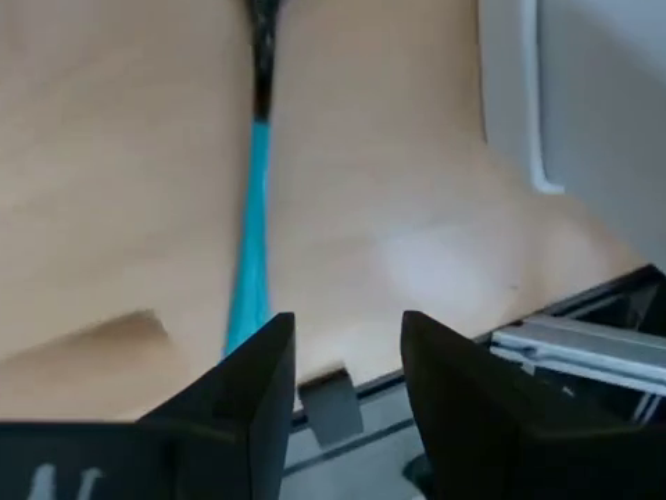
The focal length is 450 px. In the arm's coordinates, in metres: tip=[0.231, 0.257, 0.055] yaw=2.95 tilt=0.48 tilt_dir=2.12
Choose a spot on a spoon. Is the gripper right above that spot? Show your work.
Spoon: pixel (250, 221)
Spot straight below the gripper: (280, 206)
Error right in the image ~ -0.011 m
Error up in the image ~ -0.002 m
Image right, in the arm's axes = (cos(yaw), sin(yaw)) = (cos(2.95), sin(2.95)) = (-0.982, 0.190)
Image up, in the arm's axes = (-sin(yaw), cos(yaw)) = (-0.190, -0.982)
Move = error right * image right + error up * image up = -0.011 * (-0.982, 0.190) + (-0.002) * (-0.190, -0.982) = (0.011, 0.000) m
Target = tip + move = (0.231, 0.257) + (0.011, 0.000) = (0.242, 0.257) m
Distance to move = sqrt(0.011**2 + 0.000**2) = 0.011 m
Lined up (within 0.02 m)? 0.011 < 0.02, so yes
